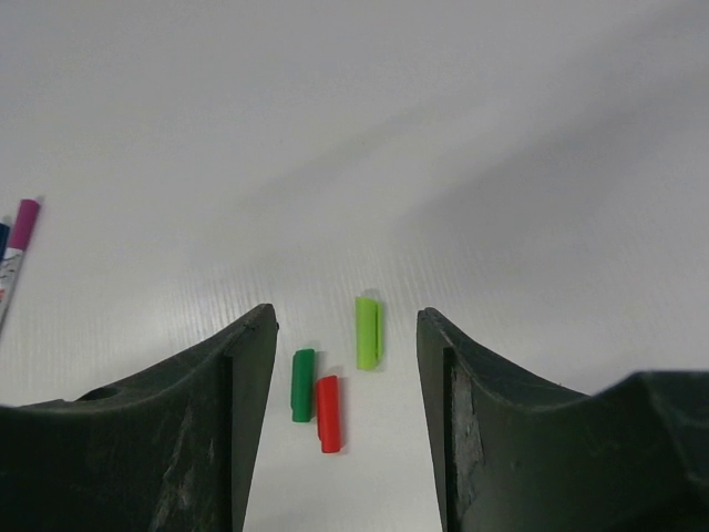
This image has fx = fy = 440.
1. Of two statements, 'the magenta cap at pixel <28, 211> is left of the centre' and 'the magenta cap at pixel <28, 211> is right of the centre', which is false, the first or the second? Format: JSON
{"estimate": "the second"}
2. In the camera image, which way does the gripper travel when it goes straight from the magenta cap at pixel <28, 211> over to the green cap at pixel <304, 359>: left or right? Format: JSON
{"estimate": "right"}
